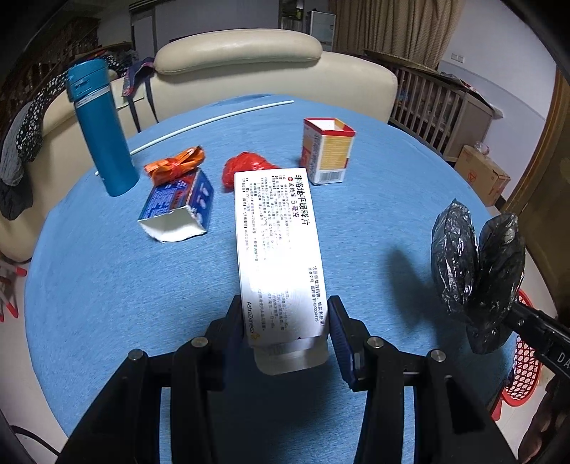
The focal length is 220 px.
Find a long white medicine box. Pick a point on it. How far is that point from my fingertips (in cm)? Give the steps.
Where the fingertips would meet: at (284, 300), depth ~ 13.1 cm
Long white medicine box: at (276, 246), depth ~ 11.5 cm
Ahead = object depth - fingertip depth = 11.5 - 13.1 = -1.6 cm
Right of the fingertips ~ -0.4 cm
Down from the fingertips ~ -3.3 cm
Straight-line distance = sqrt(ahead**2 + right**2 + down**2) = sqrt((-1.6)**2 + (-0.4)**2 + (-3.3)**2) = 3.7 cm
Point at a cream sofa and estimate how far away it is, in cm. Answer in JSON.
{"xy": [249, 68], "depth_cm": 48.7}
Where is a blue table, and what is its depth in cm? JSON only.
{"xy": [107, 286], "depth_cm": 17.4}
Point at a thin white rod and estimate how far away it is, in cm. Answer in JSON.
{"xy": [240, 111], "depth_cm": 46.6}
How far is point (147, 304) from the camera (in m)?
0.169
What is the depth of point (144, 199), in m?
0.258
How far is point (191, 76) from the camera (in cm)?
45.6
